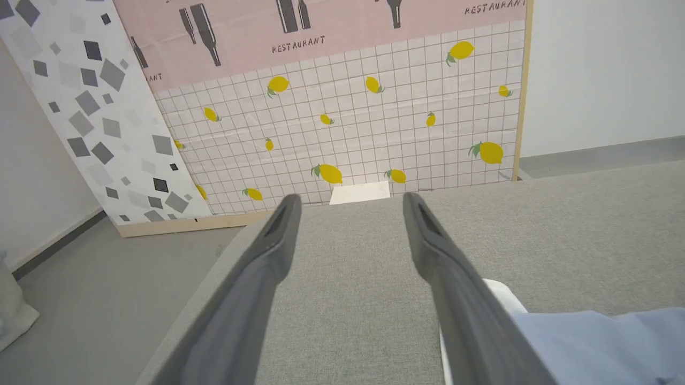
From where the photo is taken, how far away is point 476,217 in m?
0.38

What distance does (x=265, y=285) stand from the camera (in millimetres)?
74

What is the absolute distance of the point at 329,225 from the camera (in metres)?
0.44

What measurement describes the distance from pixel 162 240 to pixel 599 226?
4.715ft

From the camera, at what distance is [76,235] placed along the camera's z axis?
134.0 centimetres

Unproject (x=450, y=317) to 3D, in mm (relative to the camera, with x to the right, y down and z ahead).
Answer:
(29, 35, 68)

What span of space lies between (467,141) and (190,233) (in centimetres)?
120.4

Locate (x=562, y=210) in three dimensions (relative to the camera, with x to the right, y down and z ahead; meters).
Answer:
(0.308, 0.037, 0.353)

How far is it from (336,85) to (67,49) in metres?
0.93

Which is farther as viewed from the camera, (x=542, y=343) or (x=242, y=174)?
(x=242, y=174)

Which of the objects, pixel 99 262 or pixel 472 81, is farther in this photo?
pixel 99 262

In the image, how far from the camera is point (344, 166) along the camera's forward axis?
0.96 metres

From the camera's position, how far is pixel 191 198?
107.7cm

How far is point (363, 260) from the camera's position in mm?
347

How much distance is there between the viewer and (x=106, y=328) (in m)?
0.79

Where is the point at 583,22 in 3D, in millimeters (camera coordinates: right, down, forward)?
(816, -547, 825)

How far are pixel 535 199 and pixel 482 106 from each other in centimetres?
53.3

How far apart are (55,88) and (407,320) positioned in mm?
1365

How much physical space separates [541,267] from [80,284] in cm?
149.3

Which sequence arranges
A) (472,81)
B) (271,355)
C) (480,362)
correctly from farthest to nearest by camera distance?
(472,81) → (271,355) → (480,362)

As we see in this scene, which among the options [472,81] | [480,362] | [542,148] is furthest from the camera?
[542,148]

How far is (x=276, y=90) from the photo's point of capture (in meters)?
0.85

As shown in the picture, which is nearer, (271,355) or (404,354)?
(404,354)
